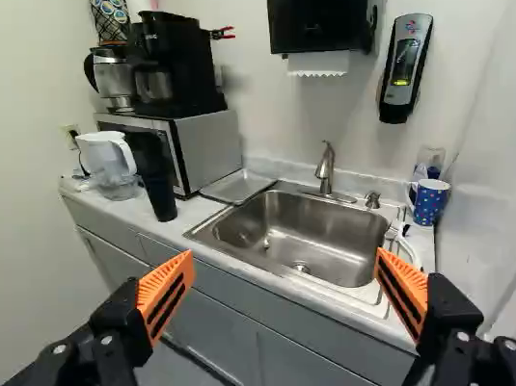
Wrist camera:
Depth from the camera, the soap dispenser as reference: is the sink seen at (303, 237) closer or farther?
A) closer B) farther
B)
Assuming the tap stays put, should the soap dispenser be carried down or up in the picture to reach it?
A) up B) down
B)
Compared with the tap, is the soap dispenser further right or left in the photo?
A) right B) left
A)
